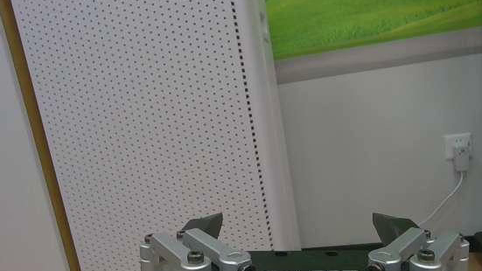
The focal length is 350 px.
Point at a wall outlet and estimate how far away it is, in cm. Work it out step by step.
Location: (464, 139)
Edges: (445, 147), (472, 145)
Apparent size = sqrt((472 - 445)^2 + (147 - 145)^2) = 27 px
True size ≈ 8.5 cm
Distance = focal length * true size / apparent size = 350 * 8.5 / 27 = 110.2 cm
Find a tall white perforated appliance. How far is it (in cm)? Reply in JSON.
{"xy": [143, 24], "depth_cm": 74.6}
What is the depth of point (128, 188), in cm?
82.7
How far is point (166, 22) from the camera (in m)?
0.738
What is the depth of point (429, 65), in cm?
113.4
